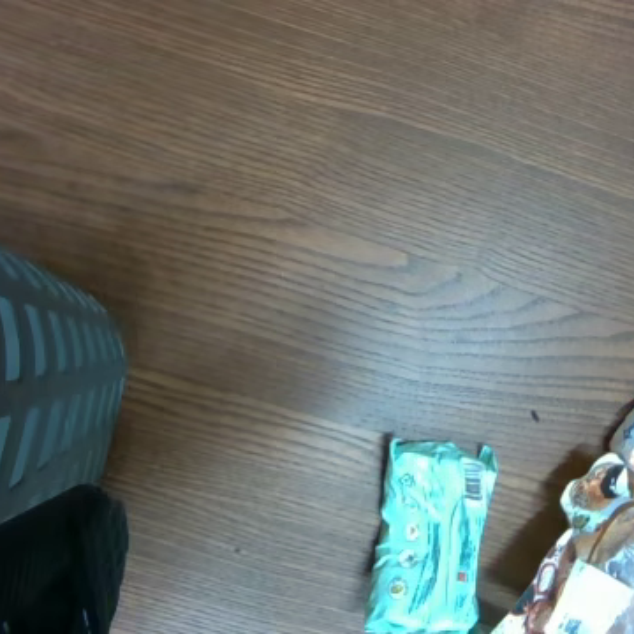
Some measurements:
Which way should I jog the tool to line it up with the pale green packet at pixel <437, 478>, left or right?

Right.

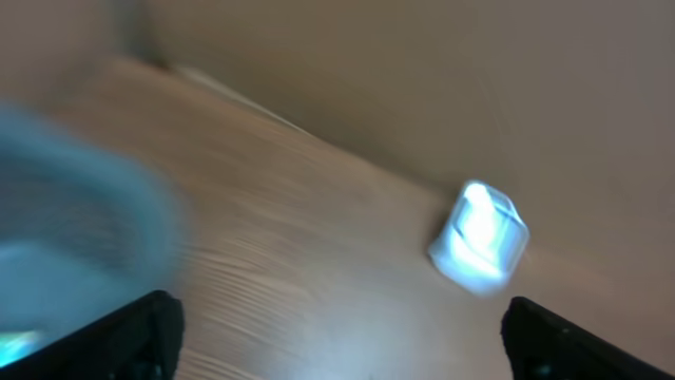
Which way should I jog the tool to line it up with the pale green packet at pixel <17, 342>, left or right?

Left.

